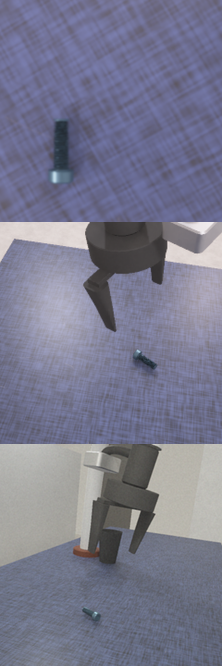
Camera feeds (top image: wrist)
what is distance of the bolt @ x=61, y=154 to the camera
Give it in cm. Answer in JSON.
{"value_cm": 23.5}
If you stretched a string from the surface at x=182, y=221 straight to the bolt @ x=61, y=154, how long would it be in cm? Answer in JSON.
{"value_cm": 8.2}
Distance of the surface at x=150, y=121 from the lens in cm? Answer in JSON.
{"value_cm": 24.8}
Where along the depth axis is the surface at x=48, y=202, counting from the camera in cm? Answer in JSON.
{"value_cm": 24.6}
How far off is the surface at x=217, y=25 from whoever took this picture in cm? Answer in JSON.
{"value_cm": 24.9}
